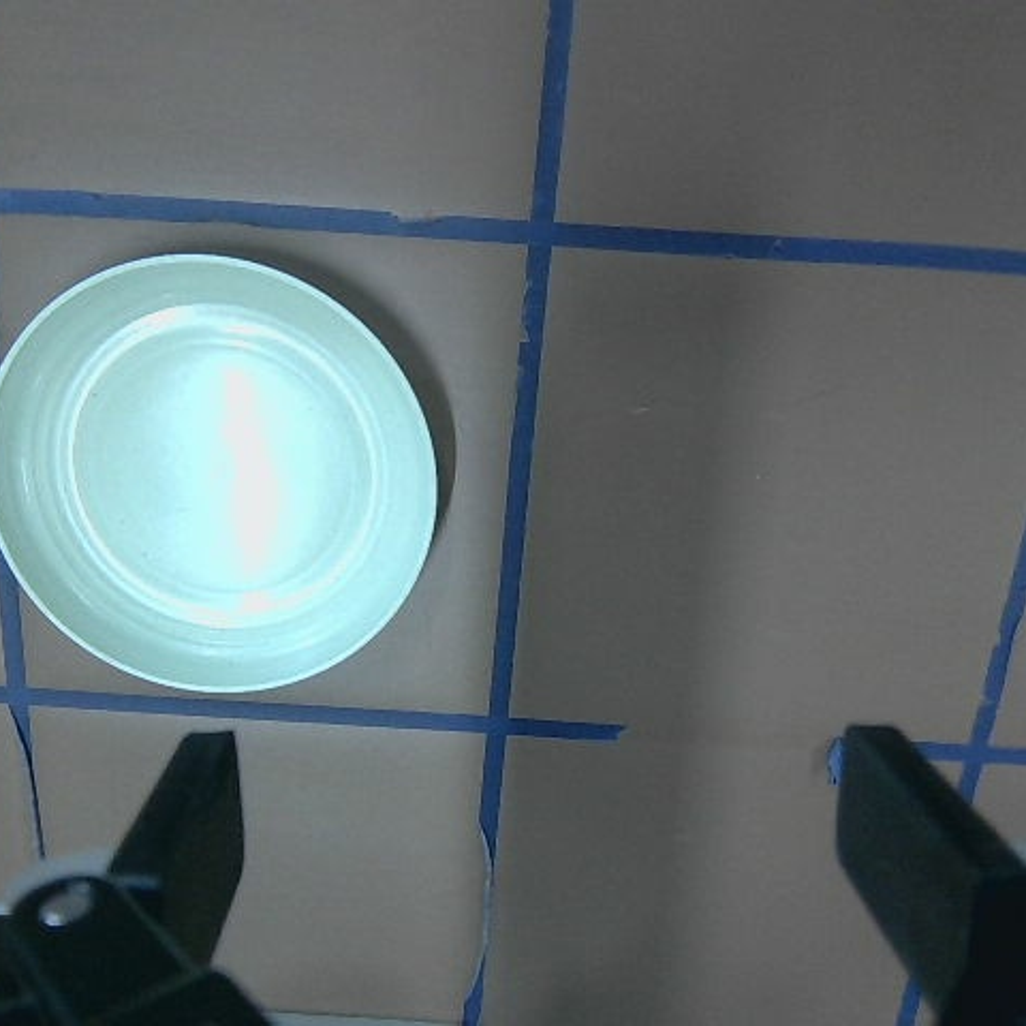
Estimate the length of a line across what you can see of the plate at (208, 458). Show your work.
Real size: about 19.4 cm
Edges: (208, 257), (208, 691)
Size in the image = 691 - 257 = 434 px
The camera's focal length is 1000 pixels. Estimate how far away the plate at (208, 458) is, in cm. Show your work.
Distance = focal length * real size / size in the image = 1000 * 19.4 / 434 = 44.7 cm
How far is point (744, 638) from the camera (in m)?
0.475
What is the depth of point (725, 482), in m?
0.451
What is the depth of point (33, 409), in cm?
42.9
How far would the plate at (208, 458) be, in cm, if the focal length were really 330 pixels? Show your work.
Distance = focal length * real size / size in the image = 330 * 19.4 / 434 = 14.8 cm
